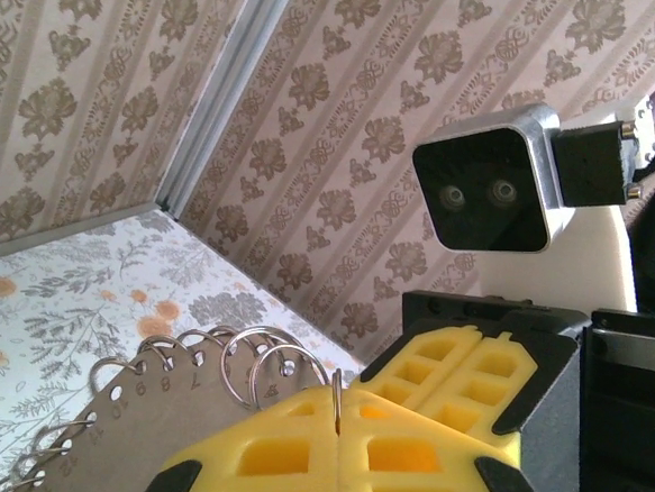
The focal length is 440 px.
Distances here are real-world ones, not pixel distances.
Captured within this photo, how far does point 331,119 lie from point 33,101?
39.0cm

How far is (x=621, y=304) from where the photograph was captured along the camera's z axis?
0.14 metres

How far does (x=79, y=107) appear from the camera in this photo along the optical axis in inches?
19.39

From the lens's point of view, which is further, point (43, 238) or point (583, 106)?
point (583, 106)

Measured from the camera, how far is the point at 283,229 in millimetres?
753

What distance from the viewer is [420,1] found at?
598 millimetres

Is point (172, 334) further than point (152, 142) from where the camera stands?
No

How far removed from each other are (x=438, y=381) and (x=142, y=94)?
578mm

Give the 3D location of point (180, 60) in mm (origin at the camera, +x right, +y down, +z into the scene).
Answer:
(-200, -253, 594)

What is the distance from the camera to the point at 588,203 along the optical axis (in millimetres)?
125

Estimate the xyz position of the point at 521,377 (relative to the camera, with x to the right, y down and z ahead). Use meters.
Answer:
(0.049, 0.033, 0.108)

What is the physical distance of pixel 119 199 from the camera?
681 mm

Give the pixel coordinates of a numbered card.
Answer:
(135,429)

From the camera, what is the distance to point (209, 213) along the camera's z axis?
0.79 meters

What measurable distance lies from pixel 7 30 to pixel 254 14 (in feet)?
1.17

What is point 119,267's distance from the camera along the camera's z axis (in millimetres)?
564

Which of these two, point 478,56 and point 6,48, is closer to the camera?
point 6,48

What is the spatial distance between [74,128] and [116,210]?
207 millimetres
